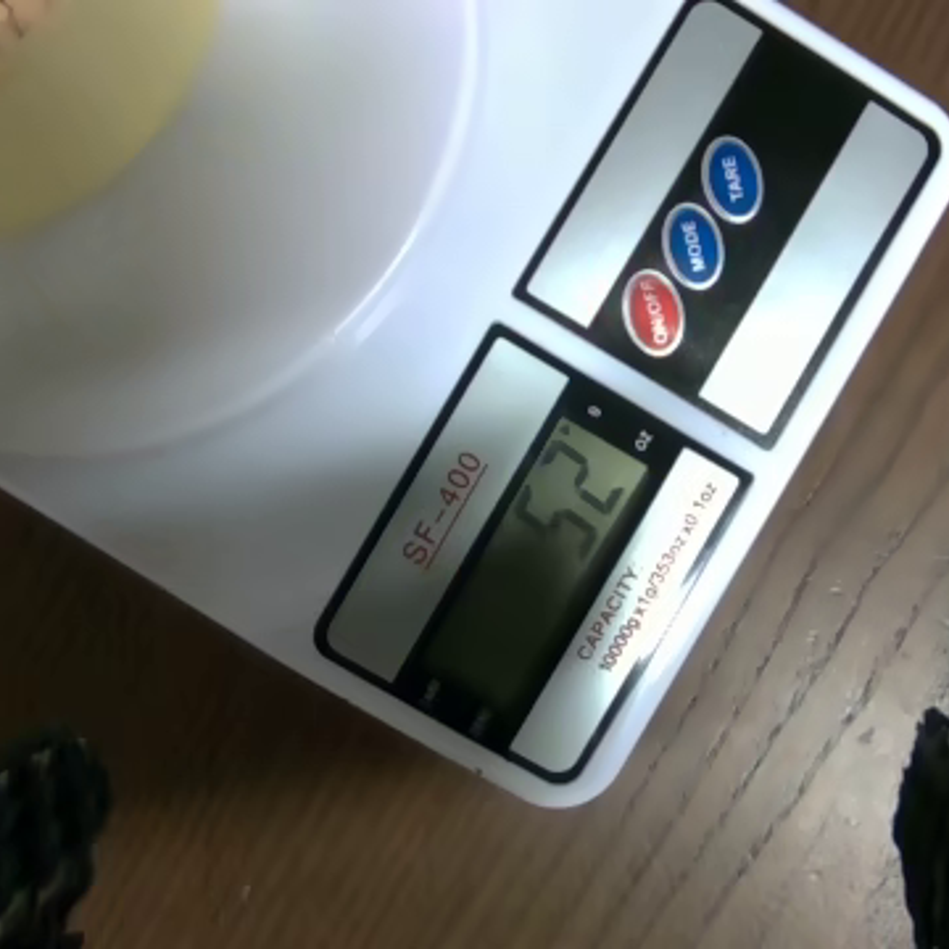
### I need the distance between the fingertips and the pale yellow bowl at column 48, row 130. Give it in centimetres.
10.4

